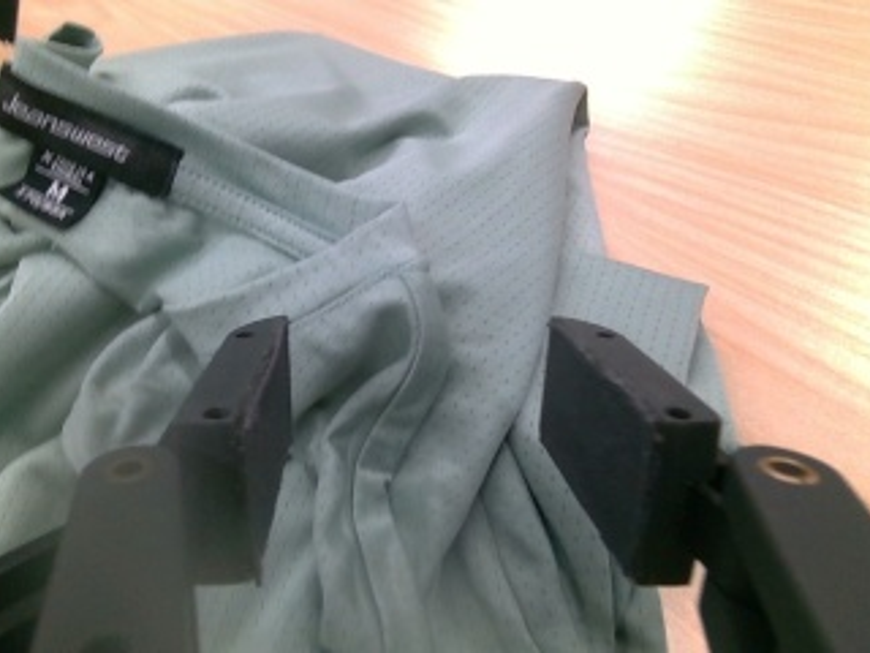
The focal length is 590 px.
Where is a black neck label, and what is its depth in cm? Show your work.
Position in the image: (61, 126)
Edges: (72, 158), (94, 111)
Size in pixels = √((94 − 72)² + (158 − 111)²) = 52 px
Physical size ≈ 1.6 cm
Distance from the camera = focal length × physical size ÷ size in pixels = 590 × 1.6 ÷ 52 = 18.2 cm
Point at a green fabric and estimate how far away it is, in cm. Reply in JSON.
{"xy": [376, 210], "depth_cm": 16.5}
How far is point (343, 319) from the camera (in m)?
0.13
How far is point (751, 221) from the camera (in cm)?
17.9
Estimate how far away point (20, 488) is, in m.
0.12
